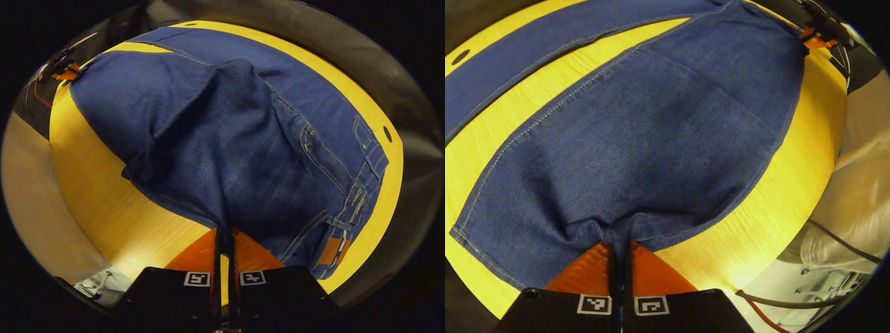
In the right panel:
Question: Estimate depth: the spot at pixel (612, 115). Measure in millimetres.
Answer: 148mm

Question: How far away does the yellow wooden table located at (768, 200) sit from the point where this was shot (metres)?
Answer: 0.158m

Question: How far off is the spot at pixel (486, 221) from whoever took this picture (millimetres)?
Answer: 104mm

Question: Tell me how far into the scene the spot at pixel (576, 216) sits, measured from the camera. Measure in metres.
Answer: 0.124m

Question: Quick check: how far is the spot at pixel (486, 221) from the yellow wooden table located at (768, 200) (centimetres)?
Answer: 24.9cm

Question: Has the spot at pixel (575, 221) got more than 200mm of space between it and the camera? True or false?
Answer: false

